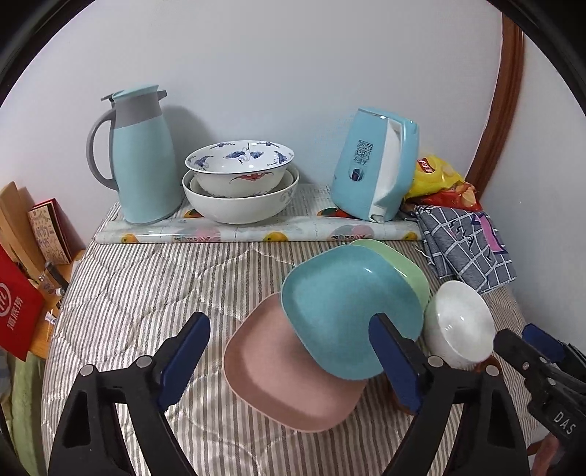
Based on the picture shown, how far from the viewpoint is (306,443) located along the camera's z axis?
16.3 centimetres

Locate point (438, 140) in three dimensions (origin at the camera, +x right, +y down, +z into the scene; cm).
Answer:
(38.6, -29.6, 43.4)

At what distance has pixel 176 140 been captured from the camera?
37.4 cm

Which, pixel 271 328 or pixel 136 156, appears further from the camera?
pixel 136 156

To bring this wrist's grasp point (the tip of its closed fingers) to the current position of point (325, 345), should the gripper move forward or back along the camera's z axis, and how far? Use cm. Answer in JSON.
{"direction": "forward", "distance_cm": 7.6}

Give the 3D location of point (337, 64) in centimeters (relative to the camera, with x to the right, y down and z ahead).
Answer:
(9.1, -36.4, 30.9)

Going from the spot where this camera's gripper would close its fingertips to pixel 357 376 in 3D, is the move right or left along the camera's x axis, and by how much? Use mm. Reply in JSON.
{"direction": "right", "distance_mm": 61}

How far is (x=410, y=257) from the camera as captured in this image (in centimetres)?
35.7

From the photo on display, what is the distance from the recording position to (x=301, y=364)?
22.0 centimetres

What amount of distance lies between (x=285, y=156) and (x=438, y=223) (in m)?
0.292

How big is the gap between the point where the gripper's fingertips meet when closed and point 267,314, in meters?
0.120

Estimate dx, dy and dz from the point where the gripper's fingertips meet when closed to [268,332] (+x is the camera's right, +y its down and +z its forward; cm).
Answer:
(-2.3, 5.1, 10.7)

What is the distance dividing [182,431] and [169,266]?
8.82 inches

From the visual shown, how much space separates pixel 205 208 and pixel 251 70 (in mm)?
276

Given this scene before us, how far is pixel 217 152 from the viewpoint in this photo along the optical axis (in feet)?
1.253

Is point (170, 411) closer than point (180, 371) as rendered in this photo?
No

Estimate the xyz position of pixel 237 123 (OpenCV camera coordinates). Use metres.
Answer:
(-0.102, -0.256, 0.379)

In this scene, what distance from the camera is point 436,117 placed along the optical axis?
0.389 m

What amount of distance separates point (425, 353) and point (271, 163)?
0.398 m

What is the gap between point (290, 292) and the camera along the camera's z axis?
0.232 m

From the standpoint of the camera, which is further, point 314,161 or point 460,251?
point 314,161

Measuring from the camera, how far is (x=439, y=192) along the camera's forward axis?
413mm

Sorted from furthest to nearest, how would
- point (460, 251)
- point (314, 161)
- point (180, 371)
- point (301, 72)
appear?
point (314, 161) > point (301, 72) > point (460, 251) > point (180, 371)

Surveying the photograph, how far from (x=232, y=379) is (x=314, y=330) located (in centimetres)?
9.6

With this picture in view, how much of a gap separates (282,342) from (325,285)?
3.12 inches

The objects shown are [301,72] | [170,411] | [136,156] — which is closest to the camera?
[170,411]

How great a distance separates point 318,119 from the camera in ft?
1.294
